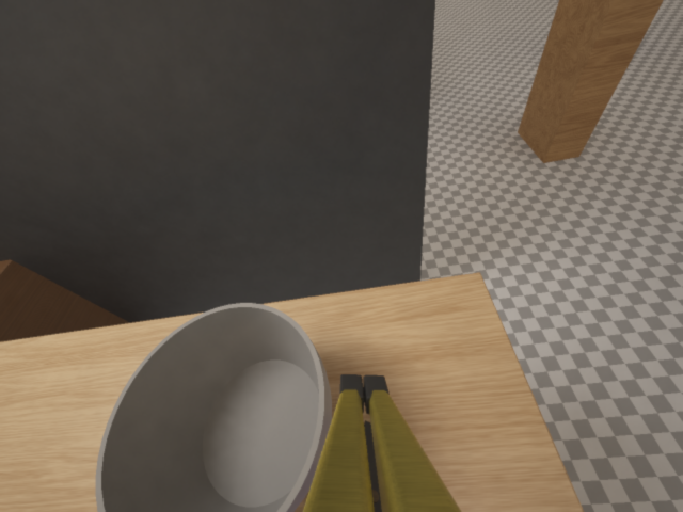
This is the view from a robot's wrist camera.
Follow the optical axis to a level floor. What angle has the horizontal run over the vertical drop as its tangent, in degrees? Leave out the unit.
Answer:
39
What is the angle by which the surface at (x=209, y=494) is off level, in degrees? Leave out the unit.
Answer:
67
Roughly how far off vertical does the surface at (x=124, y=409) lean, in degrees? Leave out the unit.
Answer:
3
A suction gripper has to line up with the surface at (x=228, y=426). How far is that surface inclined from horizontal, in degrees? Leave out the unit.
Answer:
0
